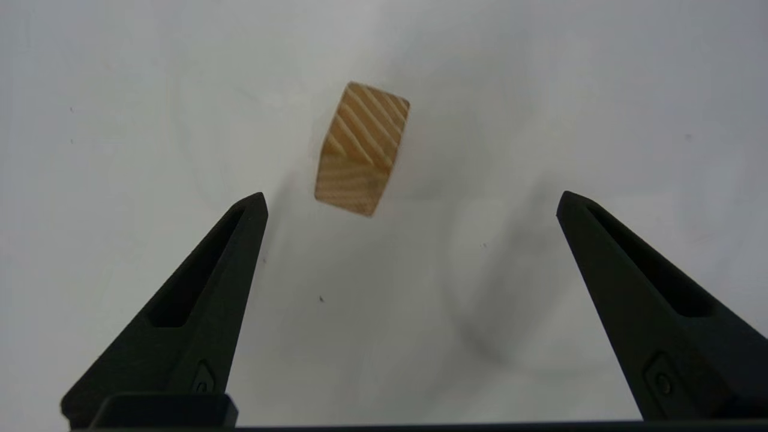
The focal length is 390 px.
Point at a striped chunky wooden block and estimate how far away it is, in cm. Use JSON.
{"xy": [363, 137], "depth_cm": 13.6}
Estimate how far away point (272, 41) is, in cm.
14.1
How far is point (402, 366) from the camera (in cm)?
18.0
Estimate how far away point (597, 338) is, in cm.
18.0
